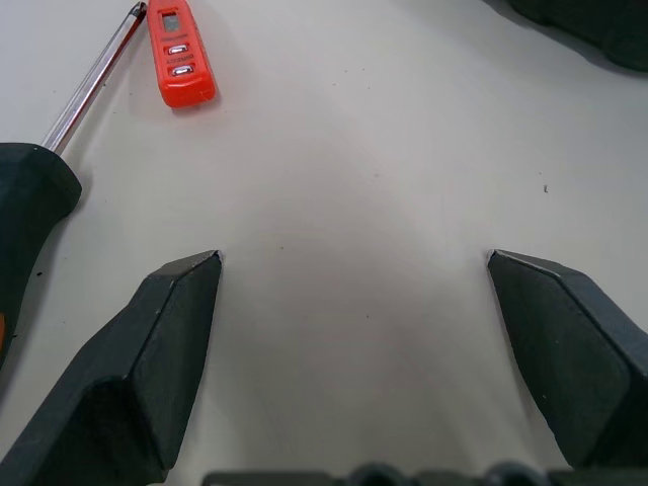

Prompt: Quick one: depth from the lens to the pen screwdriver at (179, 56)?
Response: about 13.7 centimetres

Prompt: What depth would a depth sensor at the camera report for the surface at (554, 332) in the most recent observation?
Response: about 7.4 centimetres

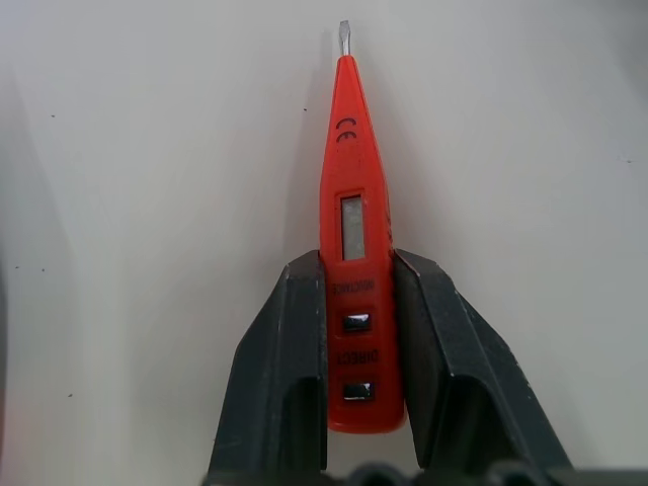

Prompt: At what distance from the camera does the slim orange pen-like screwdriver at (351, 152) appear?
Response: about 10.1 centimetres

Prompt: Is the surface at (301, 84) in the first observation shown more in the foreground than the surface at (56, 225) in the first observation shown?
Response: no

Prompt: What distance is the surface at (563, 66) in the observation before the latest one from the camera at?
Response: about 14.8 centimetres

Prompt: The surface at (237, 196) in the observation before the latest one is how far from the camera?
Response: about 11.6 centimetres

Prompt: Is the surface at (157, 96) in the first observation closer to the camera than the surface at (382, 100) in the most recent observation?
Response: no

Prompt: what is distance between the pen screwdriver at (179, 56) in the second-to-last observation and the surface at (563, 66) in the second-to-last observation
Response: about 13.9 centimetres

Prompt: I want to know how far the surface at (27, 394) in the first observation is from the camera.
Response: about 8.8 centimetres

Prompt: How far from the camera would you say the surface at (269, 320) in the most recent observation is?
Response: about 7.1 centimetres

